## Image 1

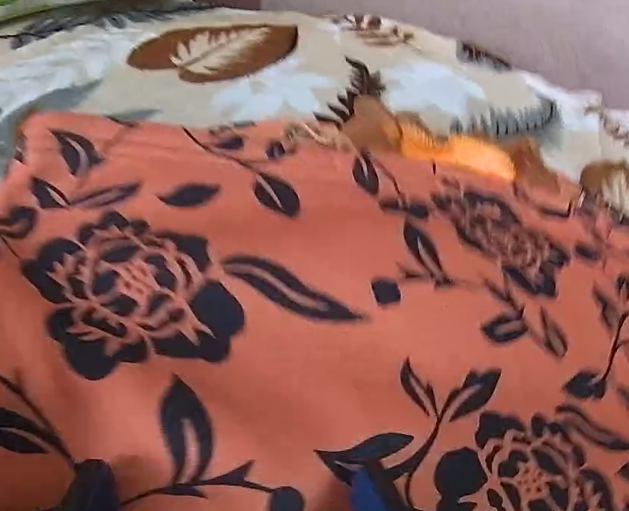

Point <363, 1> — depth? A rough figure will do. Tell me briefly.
The distance from the camera to point <363, 1> is 492 millimetres.
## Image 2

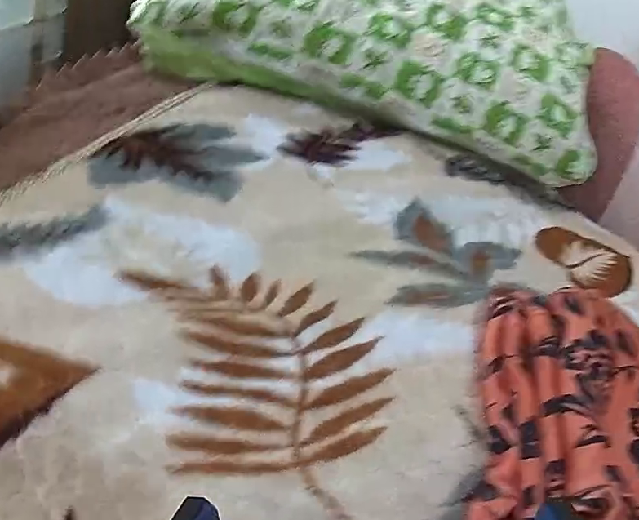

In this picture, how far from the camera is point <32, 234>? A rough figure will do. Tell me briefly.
The distance between the lens and point <32, 234> is 293 millimetres.
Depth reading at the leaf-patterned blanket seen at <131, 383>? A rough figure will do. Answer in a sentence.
In this image, the depth of the leaf-patterned blanket seen at <131, 383> is roughly 233 millimetres.
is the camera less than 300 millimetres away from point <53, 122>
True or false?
False.
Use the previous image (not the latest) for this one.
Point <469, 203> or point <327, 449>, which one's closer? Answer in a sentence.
Point <327, 449> and point <469, 203> differ in depth, and the closer of them is point <327, 449>.
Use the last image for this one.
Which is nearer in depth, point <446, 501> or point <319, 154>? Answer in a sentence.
Between point <446, 501> and point <319, 154>, the lens is nearest to point <446, 501>.
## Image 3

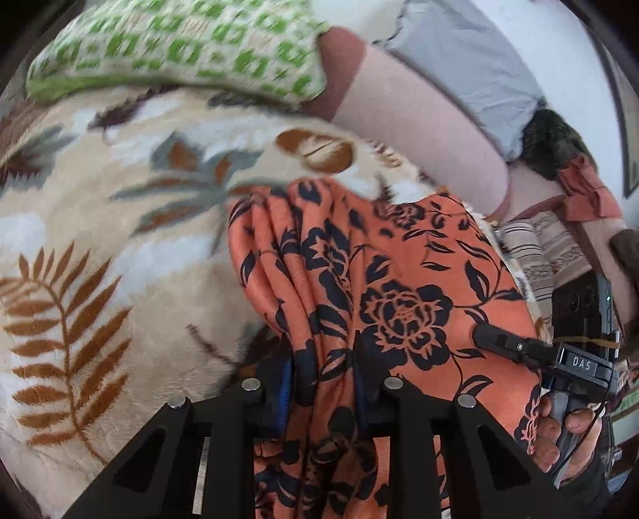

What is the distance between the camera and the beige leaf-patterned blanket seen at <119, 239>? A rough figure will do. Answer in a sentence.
The distance from the camera to the beige leaf-patterned blanket seen at <119, 239> is 139 millimetres.
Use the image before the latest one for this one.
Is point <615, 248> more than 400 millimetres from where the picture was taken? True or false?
True.
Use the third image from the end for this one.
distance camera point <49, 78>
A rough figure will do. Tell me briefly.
The distance between the lens and point <49, 78> is 287 millimetres.
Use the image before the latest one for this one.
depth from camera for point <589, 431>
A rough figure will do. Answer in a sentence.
The distance from the camera to point <589, 431> comes out to 215 millimetres.
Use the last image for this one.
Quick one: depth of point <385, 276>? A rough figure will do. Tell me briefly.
The distance from the camera to point <385, 276> is 187 millimetres.
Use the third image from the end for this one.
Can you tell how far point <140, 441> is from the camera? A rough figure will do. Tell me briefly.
Point <140, 441> has a depth from the camera of 112 millimetres.
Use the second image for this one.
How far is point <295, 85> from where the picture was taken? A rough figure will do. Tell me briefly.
Point <295, 85> sits 508 millimetres from the camera.
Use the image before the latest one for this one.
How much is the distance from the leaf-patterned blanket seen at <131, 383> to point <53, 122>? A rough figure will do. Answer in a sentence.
The actual distance between the leaf-patterned blanket seen at <131, 383> and point <53, 122> is close to 309 millimetres.
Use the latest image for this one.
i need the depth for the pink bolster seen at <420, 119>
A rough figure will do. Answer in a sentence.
Measured from the camera, the pink bolster seen at <420, 119> is 456 millimetres away.
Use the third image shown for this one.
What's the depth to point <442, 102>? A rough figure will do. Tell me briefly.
The range from the camera to point <442, 102> is 459 millimetres.
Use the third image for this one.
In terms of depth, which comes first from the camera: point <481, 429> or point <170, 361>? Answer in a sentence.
Of point <481, 429> and point <170, 361>, nearest the camera position is point <481, 429>.
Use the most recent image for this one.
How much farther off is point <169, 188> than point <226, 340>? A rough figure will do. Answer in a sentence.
The depth offset of point <169, 188> relative to point <226, 340> is 28 millimetres.
